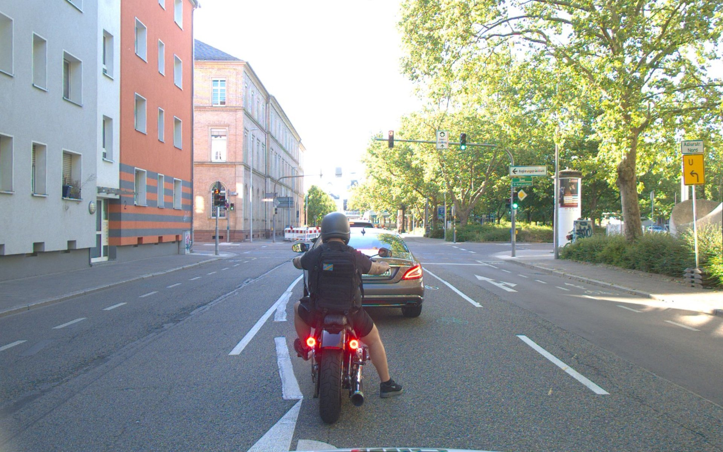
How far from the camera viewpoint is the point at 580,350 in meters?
7.67

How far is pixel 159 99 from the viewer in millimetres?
25964

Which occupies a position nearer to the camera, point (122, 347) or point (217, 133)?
point (122, 347)

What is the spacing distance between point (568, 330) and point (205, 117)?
1699 inches

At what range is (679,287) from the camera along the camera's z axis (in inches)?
588

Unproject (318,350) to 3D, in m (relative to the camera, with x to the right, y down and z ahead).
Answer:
(-0.43, 1.06, 5.29)

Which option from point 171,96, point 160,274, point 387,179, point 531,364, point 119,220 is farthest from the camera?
point 387,179

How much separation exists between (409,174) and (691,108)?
50221 mm

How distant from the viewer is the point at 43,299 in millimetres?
12440

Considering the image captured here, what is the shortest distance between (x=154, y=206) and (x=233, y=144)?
2355cm

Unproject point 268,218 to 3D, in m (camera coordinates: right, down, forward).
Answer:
(-9.83, -0.34, 60.57)

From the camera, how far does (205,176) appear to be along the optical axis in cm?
4811

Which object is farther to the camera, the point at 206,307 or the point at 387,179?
the point at 387,179

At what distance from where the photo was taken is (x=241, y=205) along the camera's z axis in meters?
48.1

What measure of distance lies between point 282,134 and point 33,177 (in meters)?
56.0

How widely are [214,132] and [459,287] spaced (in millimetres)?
37185

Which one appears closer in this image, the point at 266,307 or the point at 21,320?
the point at 21,320

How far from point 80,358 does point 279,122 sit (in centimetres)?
6348

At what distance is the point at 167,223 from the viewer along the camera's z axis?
88.6 feet

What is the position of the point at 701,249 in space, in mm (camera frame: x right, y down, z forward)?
(8581, 676, 15600)

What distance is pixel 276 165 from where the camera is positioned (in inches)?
2620

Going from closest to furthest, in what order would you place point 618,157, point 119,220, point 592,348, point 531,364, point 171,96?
point 531,364, point 592,348, point 119,220, point 618,157, point 171,96

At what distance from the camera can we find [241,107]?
158 ft
